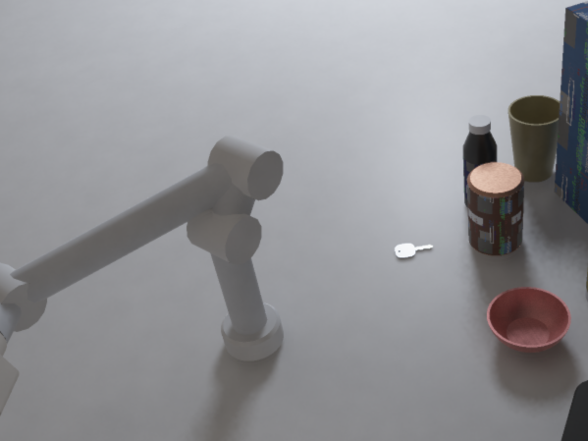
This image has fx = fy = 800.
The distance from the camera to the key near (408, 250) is 110.9 cm.
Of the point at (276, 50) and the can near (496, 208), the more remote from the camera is the point at (276, 50).
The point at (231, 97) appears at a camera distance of 152.0 cm.
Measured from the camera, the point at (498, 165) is 105.2 cm away.
